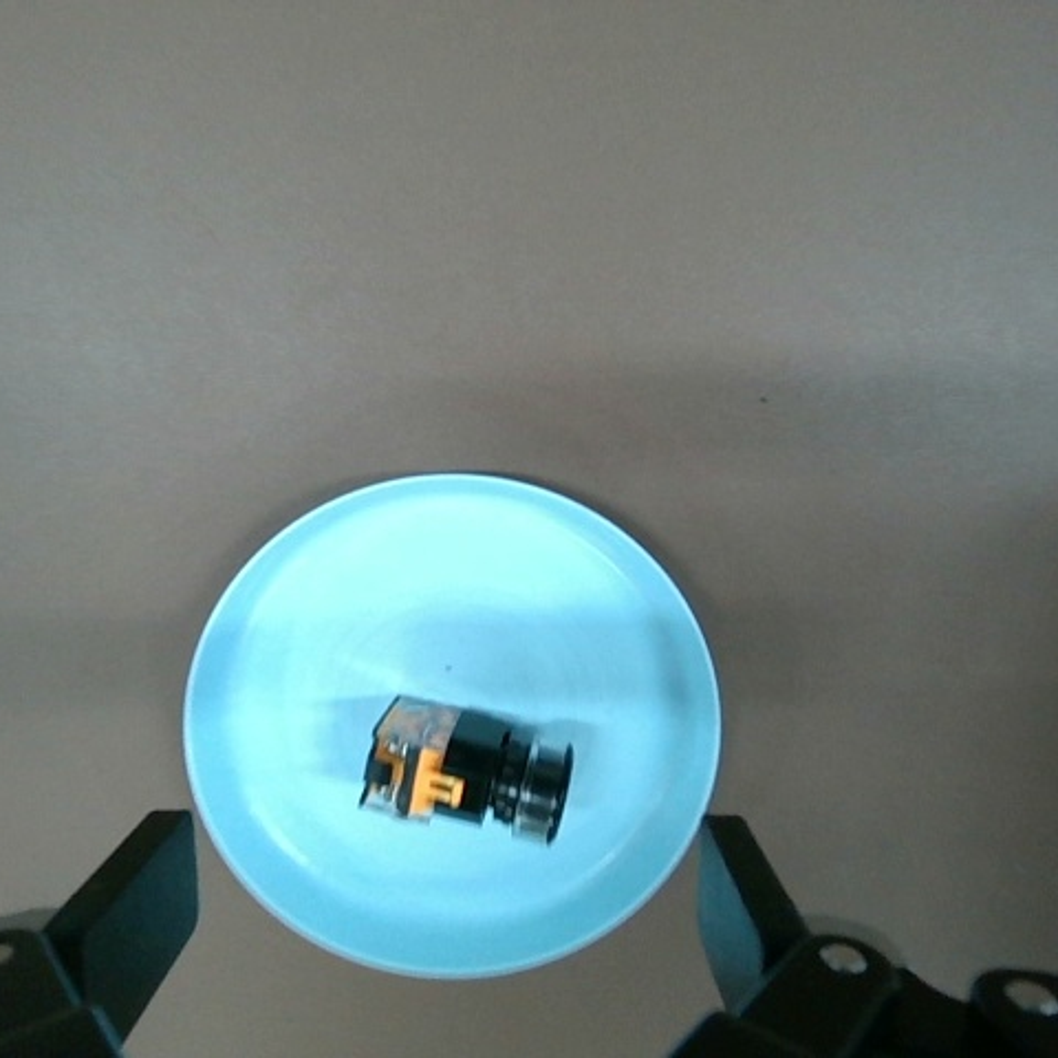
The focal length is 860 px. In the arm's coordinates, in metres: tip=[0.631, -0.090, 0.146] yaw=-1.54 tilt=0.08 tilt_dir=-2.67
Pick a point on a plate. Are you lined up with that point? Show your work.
Plate: at (448, 583)
Going straight down, the gripper lands at: (458, 649)
Error right in the picture ≈ -0.002 m
Error up in the picture ≈ 0.025 m
Picture right, in the arm's axes = (cos(yaw), sin(yaw)) = (cos(-1.54), sin(-1.54)) = (0.031, -1.000)
Picture up, in the arm's axes = (-sin(yaw), cos(yaw)) = (1.000, 0.031)
Move = error right × picture right + error up × picture up = -0.002 × (0.031, -1.000) + 0.025 × (1.000, 0.031) = (0.025, 0.003) m
New position = tip + move = (0.631, -0.090) + (0.025, 0.003) = (0.656, -0.087) m
Distance to move = √(0.025² + 0.003²) = 0.025 m
Lined up (within 0.02 m)? 0.025 ≥ 0.02, so no
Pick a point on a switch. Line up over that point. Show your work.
Switch: at (466, 776)
Going straight down, the gripper lands at: (458, 649)
Error right in the picture ≈ 0.002 m
Error up in the picture ≈ -0.032 m
Picture right, in the arm's axes = (cos(yaw), sin(yaw)) = (cos(-1.54), sin(-1.54)) = (0.031, -1.000)
Picture up, in the arm's axes = (-sin(yaw), cos(yaw)) = (1.000, 0.031)
Move = error right × picture right + error up × picture up = 0.002 × (0.031, -1.000) + (-0.032) × (1.000, 0.031) = (-0.032, -0.003) m
New position = tip + move = (0.631, -0.090) + (-0.032, -0.003) = (0.599, -0.093) m
Distance to move = √((-0.032)² + (-0.003)²) = 0.032 m
Lined up to begin with (within 0.02 m)? 0.032 ≥ 0.02, so no
